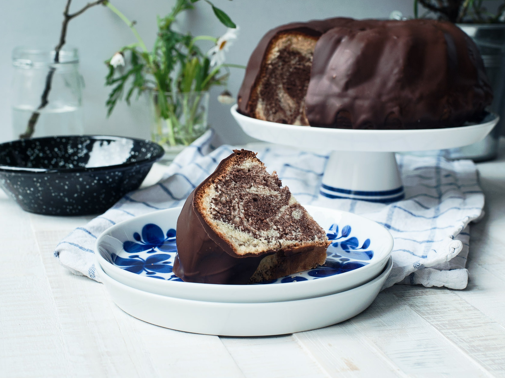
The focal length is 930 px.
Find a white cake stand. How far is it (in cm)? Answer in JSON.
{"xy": [364, 152], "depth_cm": 83.4}
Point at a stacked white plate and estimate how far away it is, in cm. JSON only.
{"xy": [243, 304], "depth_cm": 57.0}
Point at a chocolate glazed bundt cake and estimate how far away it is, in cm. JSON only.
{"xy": [365, 76], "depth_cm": 78.2}
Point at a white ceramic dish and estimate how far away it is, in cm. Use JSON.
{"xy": [156, 255], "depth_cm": 65.9}
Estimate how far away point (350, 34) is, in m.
0.804
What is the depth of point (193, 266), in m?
0.604
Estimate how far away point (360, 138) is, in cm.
77.4
